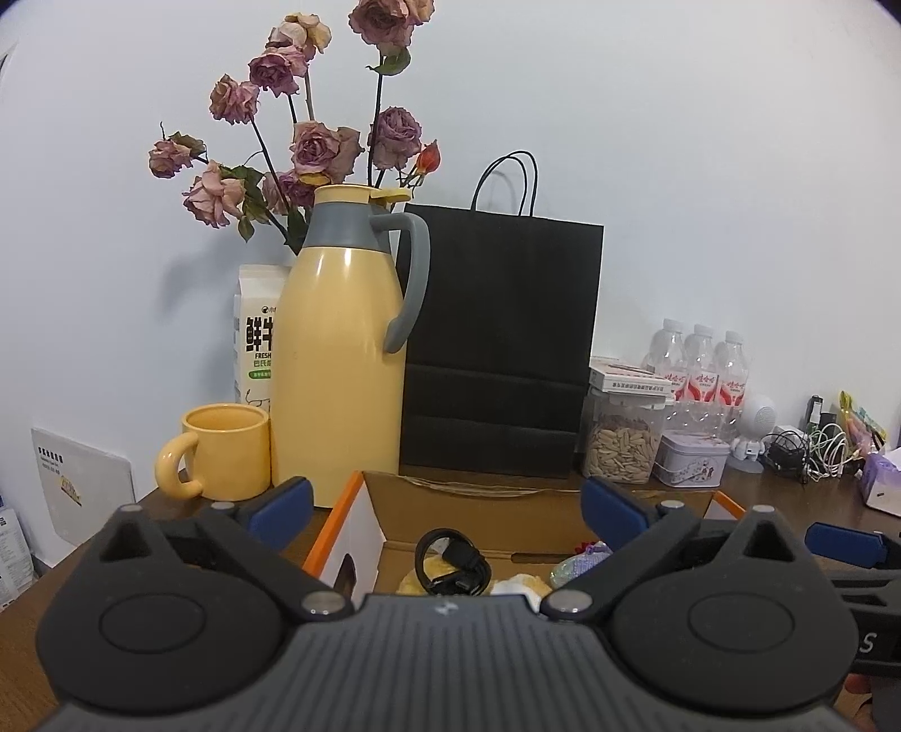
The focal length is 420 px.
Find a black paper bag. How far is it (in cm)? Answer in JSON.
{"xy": [499, 347], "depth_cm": 51.0}
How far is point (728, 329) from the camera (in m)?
0.598
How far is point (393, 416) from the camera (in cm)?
41.4
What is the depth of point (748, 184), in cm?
54.6
